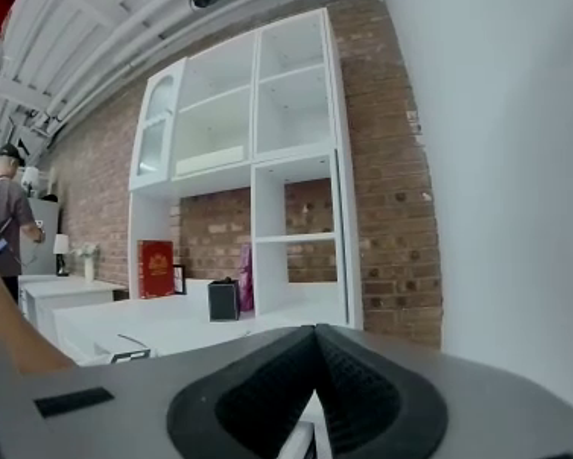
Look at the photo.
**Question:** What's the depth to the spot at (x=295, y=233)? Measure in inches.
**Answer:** I'd estimate 40.4 in.

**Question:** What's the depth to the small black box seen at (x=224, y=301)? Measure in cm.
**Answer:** Estimated at 71.2 cm.

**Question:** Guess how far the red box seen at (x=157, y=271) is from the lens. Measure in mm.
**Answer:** The red box seen at (x=157, y=271) sits about 1095 mm away.

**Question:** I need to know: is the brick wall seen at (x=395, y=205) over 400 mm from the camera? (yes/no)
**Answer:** yes

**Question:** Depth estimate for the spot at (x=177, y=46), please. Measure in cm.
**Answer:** I'd say 152.4 cm.

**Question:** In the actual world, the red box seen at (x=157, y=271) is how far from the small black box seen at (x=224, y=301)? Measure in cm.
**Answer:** They're about 59.0 cm apart.

